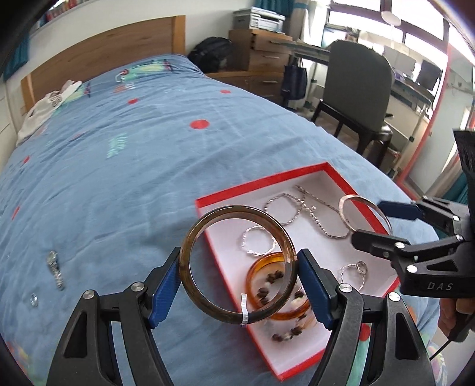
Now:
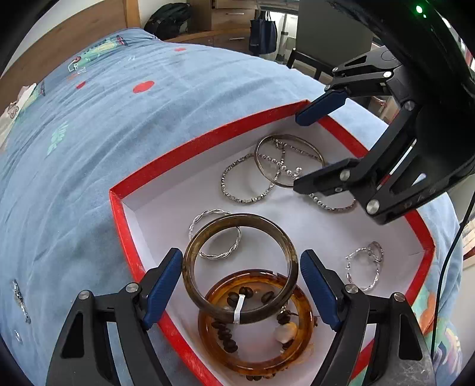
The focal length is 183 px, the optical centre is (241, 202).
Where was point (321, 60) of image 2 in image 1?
[345, 113]
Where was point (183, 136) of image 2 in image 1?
[238, 175]
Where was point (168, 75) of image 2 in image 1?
[220, 119]
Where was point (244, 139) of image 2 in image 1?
[281, 185]
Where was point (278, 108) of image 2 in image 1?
[307, 167]
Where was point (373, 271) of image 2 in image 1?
[359, 281]
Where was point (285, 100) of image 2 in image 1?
[310, 158]
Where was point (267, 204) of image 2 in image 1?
[292, 229]
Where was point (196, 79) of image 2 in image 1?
[244, 128]
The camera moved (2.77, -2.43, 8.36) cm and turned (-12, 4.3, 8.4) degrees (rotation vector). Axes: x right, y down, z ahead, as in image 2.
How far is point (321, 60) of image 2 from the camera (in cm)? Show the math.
In image 1: (345, 113)
Lens distortion: too large to triangulate
Estimated depth: about 63.4 cm
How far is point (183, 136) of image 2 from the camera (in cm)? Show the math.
In image 1: (238, 175)
Lens distortion: too large to triangulate
Estimated depth: about 18.1 cm
